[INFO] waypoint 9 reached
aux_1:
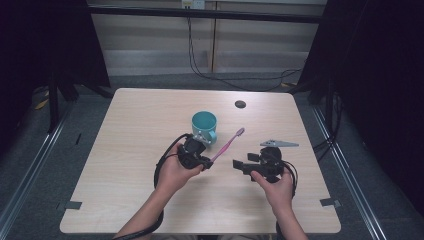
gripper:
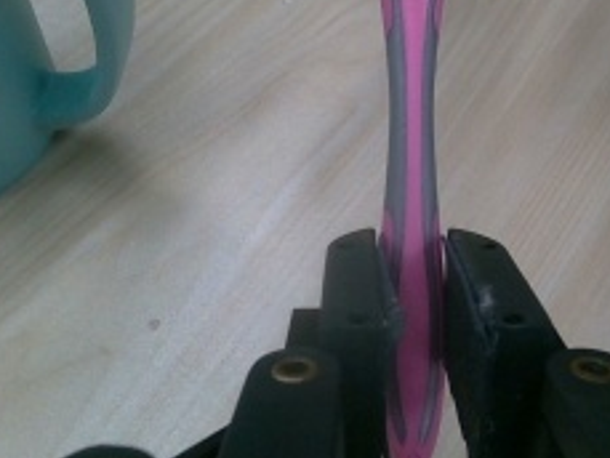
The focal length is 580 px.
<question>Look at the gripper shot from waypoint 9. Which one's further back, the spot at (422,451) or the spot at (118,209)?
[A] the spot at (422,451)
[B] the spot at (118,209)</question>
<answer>B</answer>
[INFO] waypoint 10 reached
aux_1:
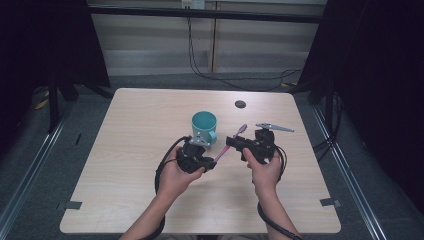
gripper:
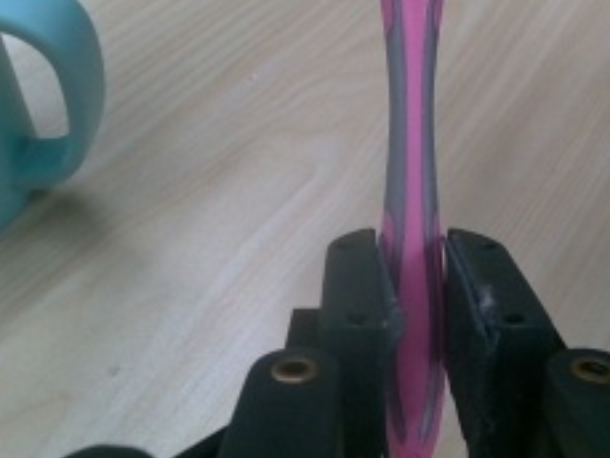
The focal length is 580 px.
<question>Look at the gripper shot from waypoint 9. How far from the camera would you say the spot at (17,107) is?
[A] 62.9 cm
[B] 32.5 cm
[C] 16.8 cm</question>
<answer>C</answer>
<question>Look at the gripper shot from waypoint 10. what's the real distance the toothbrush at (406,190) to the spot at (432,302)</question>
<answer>1.9 cm</answer>
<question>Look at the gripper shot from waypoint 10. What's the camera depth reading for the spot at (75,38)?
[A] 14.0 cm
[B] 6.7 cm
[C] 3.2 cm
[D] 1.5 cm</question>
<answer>A</answer>
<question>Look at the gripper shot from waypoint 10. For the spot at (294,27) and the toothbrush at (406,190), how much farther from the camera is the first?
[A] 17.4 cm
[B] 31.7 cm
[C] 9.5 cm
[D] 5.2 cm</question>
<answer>A</answer>
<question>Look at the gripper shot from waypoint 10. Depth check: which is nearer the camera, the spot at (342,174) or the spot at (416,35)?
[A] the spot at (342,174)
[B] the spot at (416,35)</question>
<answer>B</answer>
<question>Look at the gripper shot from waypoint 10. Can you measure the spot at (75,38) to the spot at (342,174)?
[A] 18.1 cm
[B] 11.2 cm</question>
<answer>B</answer>
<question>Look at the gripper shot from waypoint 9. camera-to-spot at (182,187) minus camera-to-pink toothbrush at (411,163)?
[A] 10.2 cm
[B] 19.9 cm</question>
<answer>A</answer>
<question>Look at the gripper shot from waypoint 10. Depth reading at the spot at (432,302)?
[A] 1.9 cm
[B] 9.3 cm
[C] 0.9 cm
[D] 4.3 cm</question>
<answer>B</answer>
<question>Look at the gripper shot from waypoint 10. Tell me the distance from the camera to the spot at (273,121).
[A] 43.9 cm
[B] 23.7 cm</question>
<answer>B</answer>
